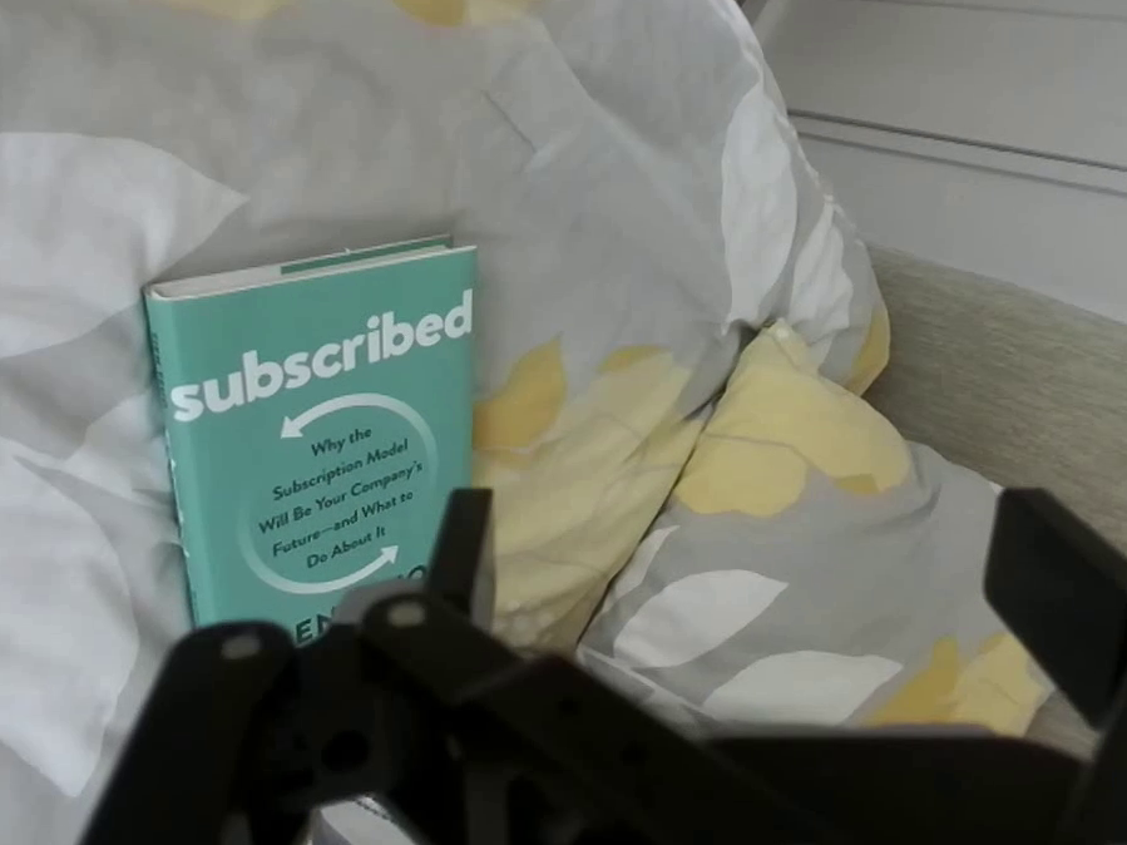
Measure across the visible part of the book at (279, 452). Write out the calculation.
Physical size ≈ 16.2 cm
Endpoints: (169, 469), (472, 424)
Apparent size = √((472 − 169)² + (469 − 424)²) = 306 px
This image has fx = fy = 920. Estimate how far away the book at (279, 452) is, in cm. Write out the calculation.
Depth = focal length × physical size ÷ apparent size = 920 × 16.2 ÷ 306 = 48.7 cm
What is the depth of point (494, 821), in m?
0.10
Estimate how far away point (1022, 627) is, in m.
0.15
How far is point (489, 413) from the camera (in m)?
0.55
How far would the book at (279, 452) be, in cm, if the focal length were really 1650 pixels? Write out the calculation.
Depth = focal length × physical size ÷ apparent size = 1650 × 16.2 ÷ 306 = 87.4 cm
